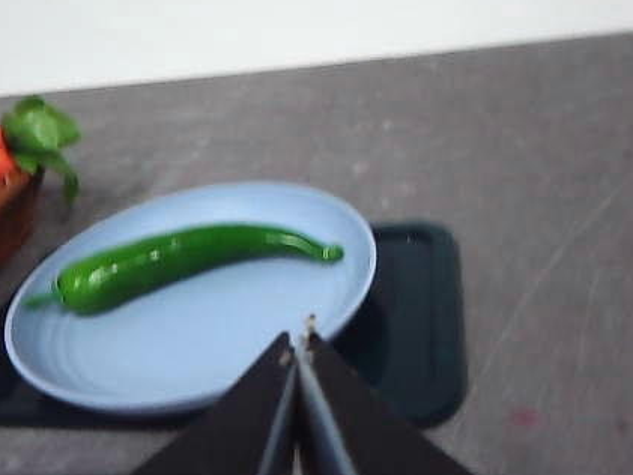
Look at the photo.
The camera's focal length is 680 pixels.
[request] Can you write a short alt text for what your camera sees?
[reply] A long green pepper rests on a light blue oval plate, with a dark tray beneath it and gripper jaws in front.
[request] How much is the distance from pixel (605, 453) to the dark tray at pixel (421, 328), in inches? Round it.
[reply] 4 inches.
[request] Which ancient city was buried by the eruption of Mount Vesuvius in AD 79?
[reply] Pompeii was buried by the eruption of Mount Vesuvius in AD 79, along with nearby towns such as Herculaneum.
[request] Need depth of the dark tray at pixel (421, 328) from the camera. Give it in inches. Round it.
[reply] 14 inches.
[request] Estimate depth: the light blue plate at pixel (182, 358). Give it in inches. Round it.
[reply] 14 inches.
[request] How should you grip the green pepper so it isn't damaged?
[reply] Gently, around its middle.
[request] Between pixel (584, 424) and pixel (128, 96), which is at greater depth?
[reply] Pixel (128, 96).
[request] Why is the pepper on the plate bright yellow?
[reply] The pepper on the plate is actually green, not yellow.
